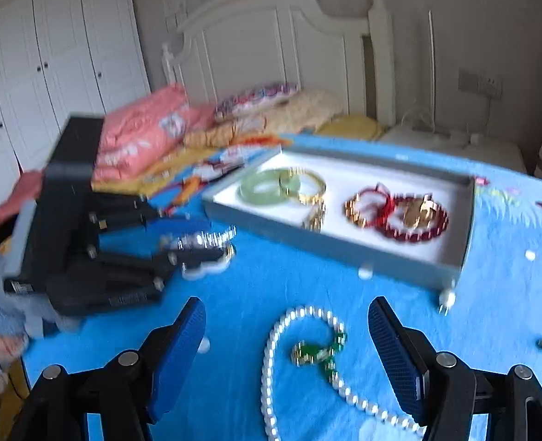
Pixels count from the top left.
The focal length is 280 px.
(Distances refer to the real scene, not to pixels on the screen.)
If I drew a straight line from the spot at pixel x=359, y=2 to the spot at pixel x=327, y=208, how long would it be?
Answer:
about 1.044 metres
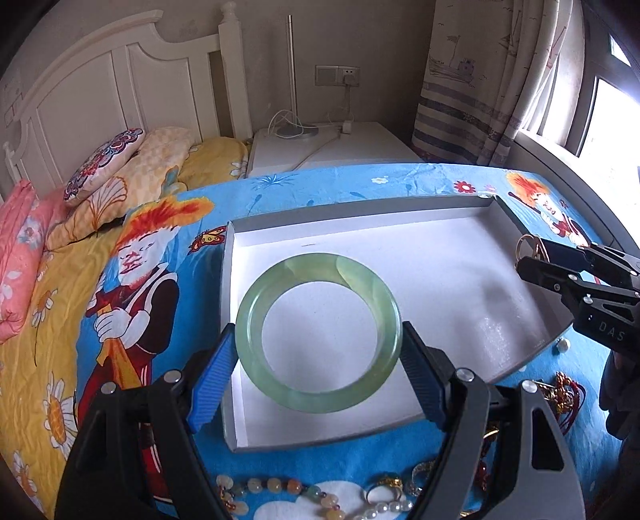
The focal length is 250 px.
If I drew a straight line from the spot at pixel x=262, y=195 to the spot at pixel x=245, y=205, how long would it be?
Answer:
about 0.025 metres
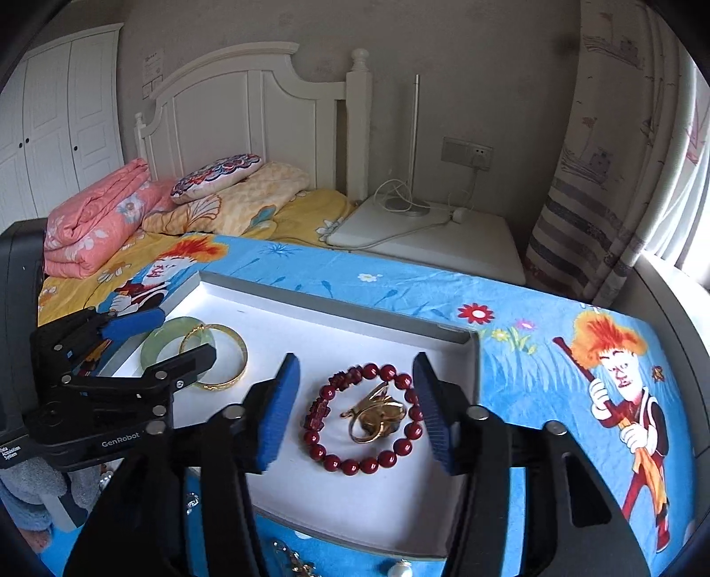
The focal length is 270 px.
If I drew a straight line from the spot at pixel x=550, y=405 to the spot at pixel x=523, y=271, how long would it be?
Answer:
about 0.522 metres
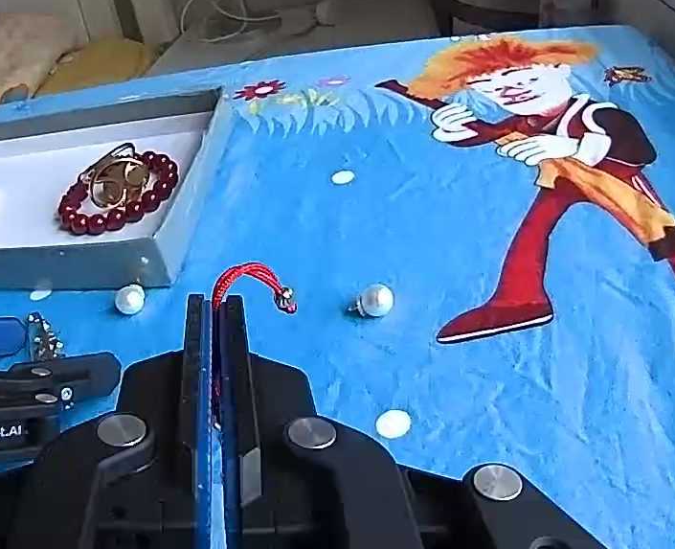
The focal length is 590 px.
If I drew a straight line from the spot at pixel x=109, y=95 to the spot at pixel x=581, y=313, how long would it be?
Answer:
about 0.442 metres
